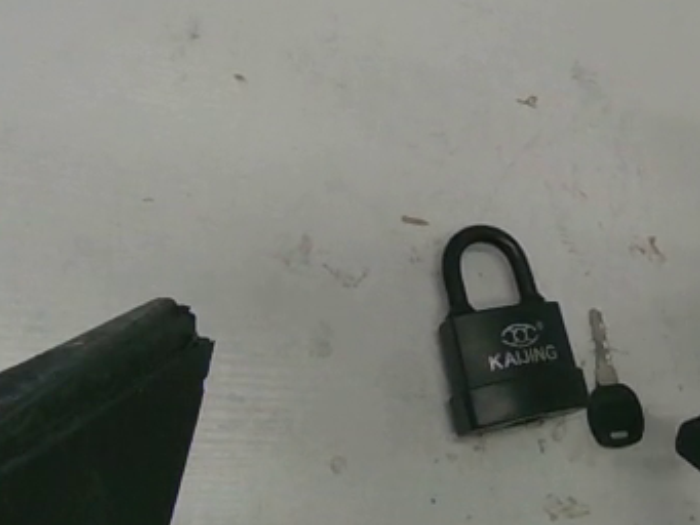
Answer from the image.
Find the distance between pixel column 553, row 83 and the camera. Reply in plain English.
Roughly 0.439m from the viewpoint.
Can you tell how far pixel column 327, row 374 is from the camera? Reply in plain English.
Estimated at 0.366m.
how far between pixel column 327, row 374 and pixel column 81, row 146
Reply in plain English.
Roughly 0.132m in a straight line.
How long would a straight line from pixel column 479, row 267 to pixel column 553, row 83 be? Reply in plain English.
I get 0.112m.
